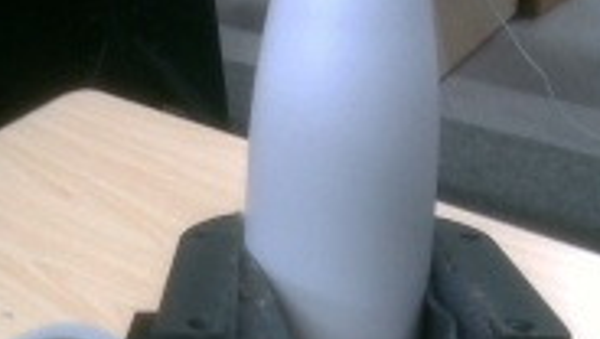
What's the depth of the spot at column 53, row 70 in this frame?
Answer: Its depth is about 48.6 inches.
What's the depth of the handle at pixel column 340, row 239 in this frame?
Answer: Its depth is about 3.3 inches.
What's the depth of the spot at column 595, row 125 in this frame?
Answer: Its depth is about 64.9 inches.
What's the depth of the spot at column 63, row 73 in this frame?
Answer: Its depth is about 49.5 inches.
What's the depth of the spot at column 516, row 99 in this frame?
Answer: Its depth is about 69.9 inches.
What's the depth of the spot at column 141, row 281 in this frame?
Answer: Its depth is about 15.5 inches.
